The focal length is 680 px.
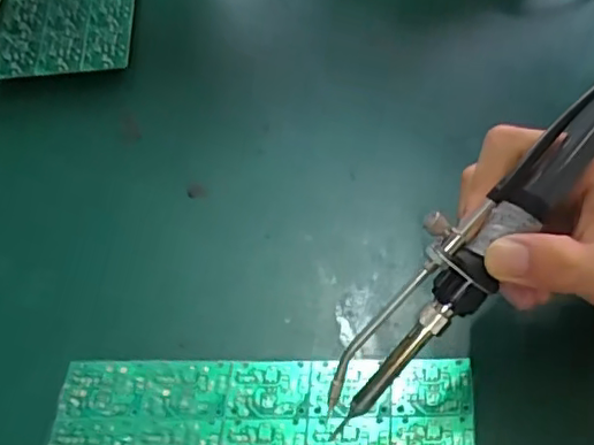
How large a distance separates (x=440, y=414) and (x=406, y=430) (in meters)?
0.016

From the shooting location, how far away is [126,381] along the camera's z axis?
306 mm

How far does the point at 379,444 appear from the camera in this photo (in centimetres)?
27.6

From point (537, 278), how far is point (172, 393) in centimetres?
16.3

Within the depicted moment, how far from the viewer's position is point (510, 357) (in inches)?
12.19

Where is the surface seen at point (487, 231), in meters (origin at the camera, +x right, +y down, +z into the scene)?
(0.070, 0.003, 0.242)

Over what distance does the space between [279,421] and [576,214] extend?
150 millimetres

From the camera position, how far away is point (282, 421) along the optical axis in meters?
0.287

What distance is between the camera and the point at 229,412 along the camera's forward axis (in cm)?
29.2

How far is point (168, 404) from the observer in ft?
0.977

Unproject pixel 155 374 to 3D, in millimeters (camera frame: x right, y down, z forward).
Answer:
(-59, 66, 306)

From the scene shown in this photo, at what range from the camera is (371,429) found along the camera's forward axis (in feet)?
0.916

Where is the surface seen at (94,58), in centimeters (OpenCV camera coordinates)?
(-11.5, -9.6, 42.9)

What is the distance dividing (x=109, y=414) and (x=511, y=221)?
0.608ft

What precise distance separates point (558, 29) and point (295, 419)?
304 mm

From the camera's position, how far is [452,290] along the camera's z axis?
0.798ft

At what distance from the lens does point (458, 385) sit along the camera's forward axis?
283 mm

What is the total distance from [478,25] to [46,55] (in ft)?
0.866
